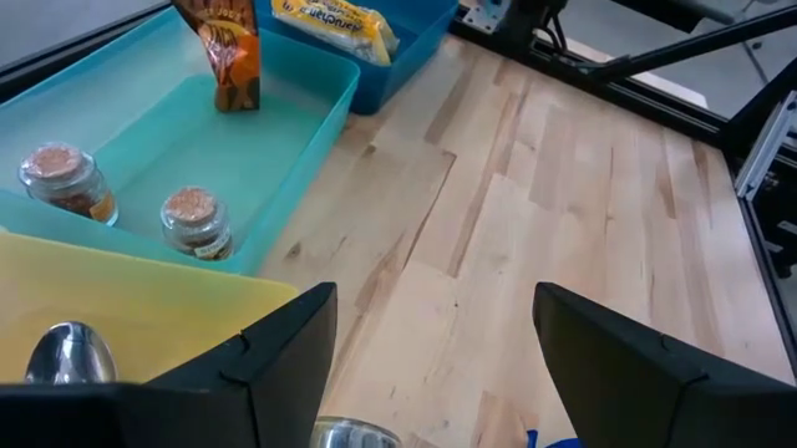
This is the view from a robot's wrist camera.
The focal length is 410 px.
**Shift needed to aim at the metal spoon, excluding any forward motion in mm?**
left: 187 and down: 79

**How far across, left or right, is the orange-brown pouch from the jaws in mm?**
left: 165

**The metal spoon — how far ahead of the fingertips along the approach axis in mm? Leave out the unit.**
79

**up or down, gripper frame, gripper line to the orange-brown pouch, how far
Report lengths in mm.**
up: 83

